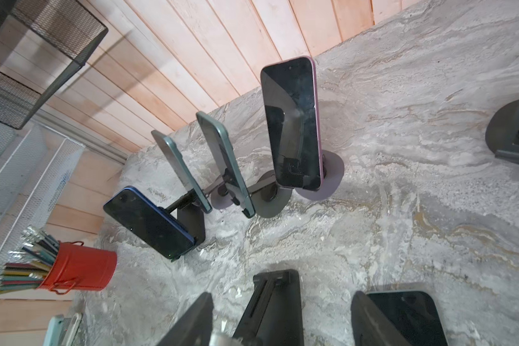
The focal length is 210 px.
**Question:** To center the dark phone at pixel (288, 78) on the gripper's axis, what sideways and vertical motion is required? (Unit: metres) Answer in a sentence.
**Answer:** The gripper should go 0.012 metres right and 0.080 metres up.

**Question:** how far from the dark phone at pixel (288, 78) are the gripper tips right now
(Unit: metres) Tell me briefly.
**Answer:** About 0.218 metres.

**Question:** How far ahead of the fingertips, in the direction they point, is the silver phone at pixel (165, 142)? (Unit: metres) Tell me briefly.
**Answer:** 0.234 metres.

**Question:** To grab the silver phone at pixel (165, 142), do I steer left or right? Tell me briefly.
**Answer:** My answer: left.

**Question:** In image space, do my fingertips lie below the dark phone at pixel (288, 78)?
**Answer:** Yes.

